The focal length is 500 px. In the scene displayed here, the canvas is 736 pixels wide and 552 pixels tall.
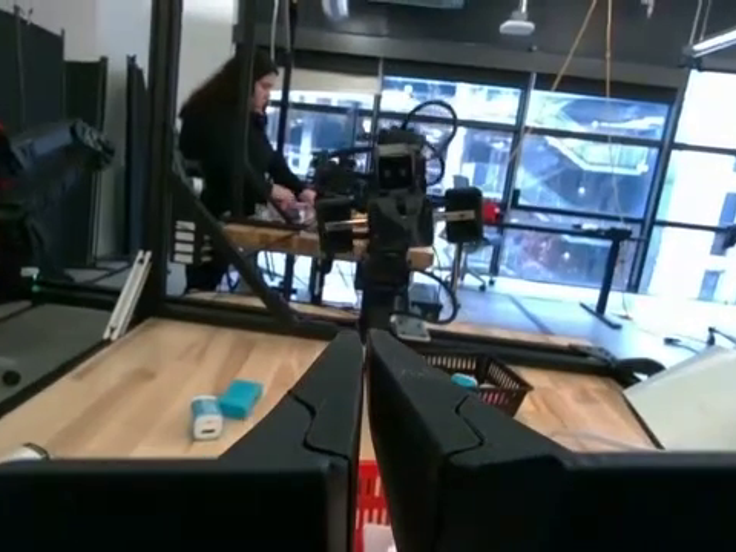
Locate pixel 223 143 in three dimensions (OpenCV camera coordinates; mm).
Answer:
(-556, -508, 1862)

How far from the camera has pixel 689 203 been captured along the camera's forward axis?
4486 mm

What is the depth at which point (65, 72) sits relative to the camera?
3.16 m

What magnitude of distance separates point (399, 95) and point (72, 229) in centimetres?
282.2

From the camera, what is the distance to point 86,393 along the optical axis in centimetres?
51.2

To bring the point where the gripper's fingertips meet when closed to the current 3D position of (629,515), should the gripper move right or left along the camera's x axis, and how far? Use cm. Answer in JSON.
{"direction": "right", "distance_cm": 1.8}

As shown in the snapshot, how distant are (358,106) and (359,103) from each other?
0.092 ft

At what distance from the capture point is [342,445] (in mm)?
61

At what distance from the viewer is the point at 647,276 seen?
4.61 meters

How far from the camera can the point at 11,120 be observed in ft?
8.95

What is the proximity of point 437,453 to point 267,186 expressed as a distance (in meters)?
2.03

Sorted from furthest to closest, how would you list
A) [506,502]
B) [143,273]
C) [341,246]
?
[143,273]
[341,246]
[506,502]

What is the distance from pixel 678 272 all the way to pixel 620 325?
1.21m

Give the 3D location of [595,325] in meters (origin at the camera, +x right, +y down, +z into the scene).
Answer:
(1.615, 0.354, 3.706)

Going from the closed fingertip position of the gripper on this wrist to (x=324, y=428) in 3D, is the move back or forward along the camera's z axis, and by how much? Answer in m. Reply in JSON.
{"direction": "back", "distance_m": 0.046}

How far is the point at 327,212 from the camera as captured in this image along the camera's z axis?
0.57 meters

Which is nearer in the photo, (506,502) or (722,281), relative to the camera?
(506,502)

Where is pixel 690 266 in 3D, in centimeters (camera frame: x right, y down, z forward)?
(279.0, -8.8, 455.6)

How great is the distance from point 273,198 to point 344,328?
4.406 ft

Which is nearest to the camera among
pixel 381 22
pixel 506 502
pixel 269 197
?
pixel 506 502

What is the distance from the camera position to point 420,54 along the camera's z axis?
4.15 m

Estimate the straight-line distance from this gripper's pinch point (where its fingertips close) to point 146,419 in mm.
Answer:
455

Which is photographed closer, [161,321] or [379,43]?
[161,321]

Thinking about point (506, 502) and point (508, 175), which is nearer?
point (506, 502)

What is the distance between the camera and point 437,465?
0.205 feet

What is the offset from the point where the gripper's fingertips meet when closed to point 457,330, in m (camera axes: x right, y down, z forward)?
(0.147, 0.073, 0.744)

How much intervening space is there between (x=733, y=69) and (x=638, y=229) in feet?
4.68
